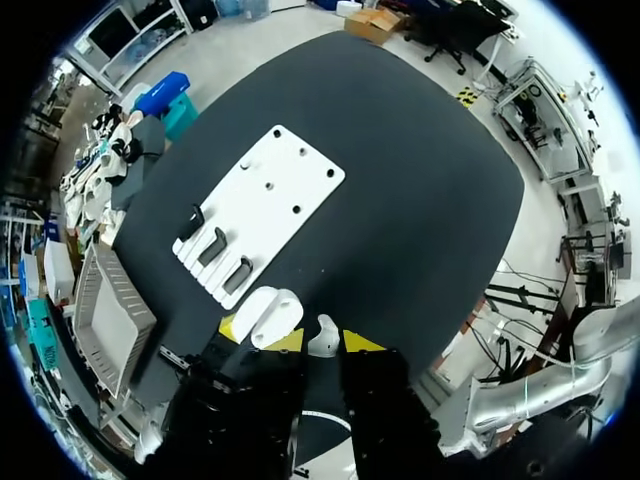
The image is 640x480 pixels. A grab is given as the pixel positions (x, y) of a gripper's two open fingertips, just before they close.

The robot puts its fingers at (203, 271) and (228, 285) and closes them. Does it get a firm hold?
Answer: No

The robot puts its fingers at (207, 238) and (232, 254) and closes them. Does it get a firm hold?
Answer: Yes

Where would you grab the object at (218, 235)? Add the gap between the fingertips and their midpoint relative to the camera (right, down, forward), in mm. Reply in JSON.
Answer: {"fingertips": [[209, 240], [226, 257]], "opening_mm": 43, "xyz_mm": [-172, -3, 308]}

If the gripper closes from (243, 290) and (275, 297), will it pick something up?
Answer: No

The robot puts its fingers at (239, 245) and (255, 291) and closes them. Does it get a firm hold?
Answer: Yes

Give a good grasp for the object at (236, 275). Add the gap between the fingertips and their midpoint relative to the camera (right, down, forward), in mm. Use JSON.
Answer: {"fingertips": [[232, 266], [252, 284]], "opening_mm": 43, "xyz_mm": [-128, 38, 310]}

